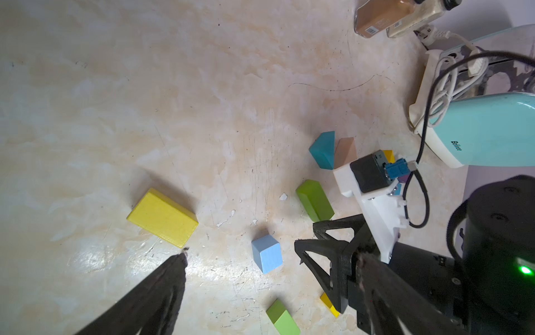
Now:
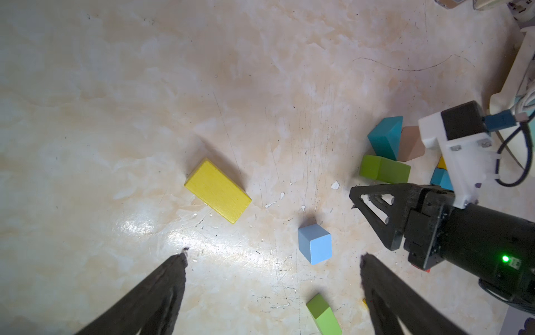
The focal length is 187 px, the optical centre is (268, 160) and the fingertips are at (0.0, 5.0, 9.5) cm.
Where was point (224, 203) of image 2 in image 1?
[170, 229]
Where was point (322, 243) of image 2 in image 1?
[271, 252]
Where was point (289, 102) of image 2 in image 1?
[232, 127]
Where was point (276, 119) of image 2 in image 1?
[220, 143]
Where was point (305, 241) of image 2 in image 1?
[257, 252]
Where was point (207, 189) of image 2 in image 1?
[151, 219]
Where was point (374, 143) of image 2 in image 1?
[315, 155]
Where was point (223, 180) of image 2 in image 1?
[167, 208]
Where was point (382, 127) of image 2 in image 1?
[320, 142]
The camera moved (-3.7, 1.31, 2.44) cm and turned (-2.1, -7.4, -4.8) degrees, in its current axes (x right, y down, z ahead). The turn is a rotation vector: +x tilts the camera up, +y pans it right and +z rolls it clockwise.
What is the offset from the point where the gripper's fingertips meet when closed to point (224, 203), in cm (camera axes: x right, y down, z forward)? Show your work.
Same point in image 1: (170, 229)
Lens distortion: small
Corrected for the turn = (170, 229) rotated by (2.1, 7.4, 4.8) degrees = (195, 211)
Parallax in x = 195 - 224 = -29 px
Pixels from centre = 195 - 268 = -73 px
Depth = (focal length * move right - pixels from centre * move ahead) / parallax = (187 * (-3.7) - (-73) * 2.44) / (-29) = (-691.9 - (-178.12)) / (-29) = -513.78 / (-29) = 17.7 cm
Right of the camera: about -4.2 cm
Down from the camera: about 3.8 cm
From the fingertips = (right, down, depth) - fingertips = (-4.2, 3.8, 17.7) - (0.0, 5.0, 9.5) = (-4.2, -1.2, 8.2) cm
Between the fingers? no
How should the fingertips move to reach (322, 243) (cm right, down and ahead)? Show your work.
Same point in image 1: (271, 252)
Lens distortion: small
Corrected for the turn = (271, 252) rotated by (2.1, 7.4, 4.8) degrees = (288, 245)
Parallax in x = 288 - 322 = -34 px
Pixels from centre = 288 - 268 = 20 px
Depth = (focal length * move right - pixels from centre * move ahead) / parallax = (187 * (-3.7) - 20 * 2.44) / (-34) = (-691.9 - 48.8) / (-34) = -740.7 / (-34) = 21.8 cm
Right of the camera: about 6.2 cm
Down from the camera: about 9.0 cm
From the fingertips = (right, down, depth) - fingertips = (6.2, 9.0, 21.8) - (0.0, 5.0, 9.5) = (6.2, 4.0, 12.3) cm
Between the fingers? no
